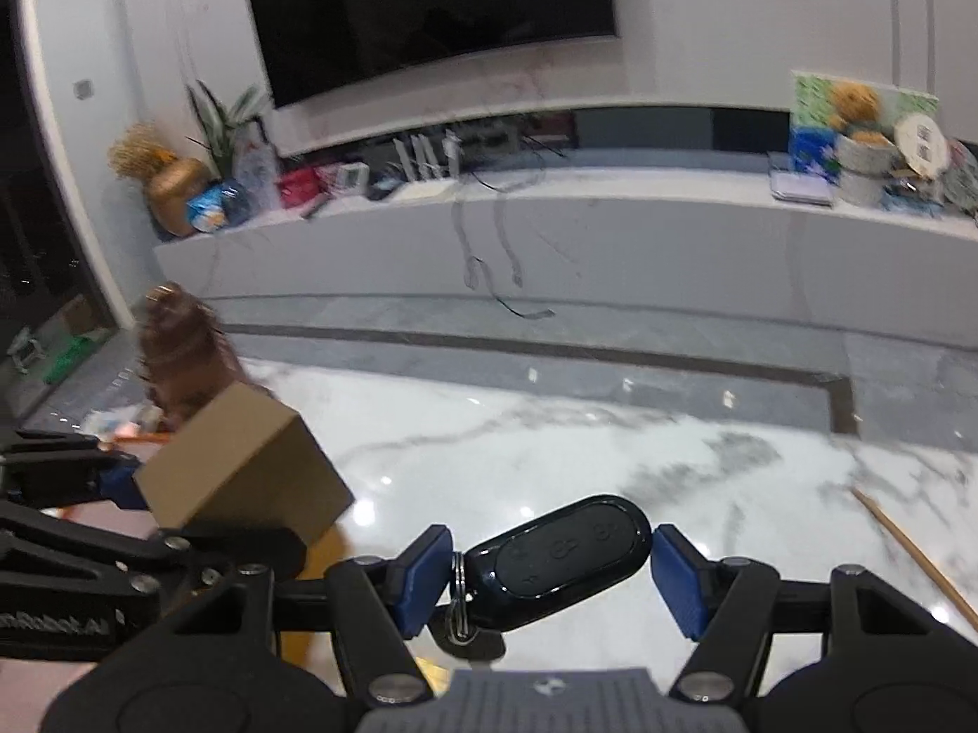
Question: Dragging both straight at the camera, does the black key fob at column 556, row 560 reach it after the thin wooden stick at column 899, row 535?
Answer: no

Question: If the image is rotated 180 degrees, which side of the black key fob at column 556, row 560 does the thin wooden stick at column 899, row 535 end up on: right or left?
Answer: left

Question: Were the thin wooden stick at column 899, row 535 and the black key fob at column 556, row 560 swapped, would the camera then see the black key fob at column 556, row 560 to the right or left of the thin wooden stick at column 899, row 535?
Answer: right

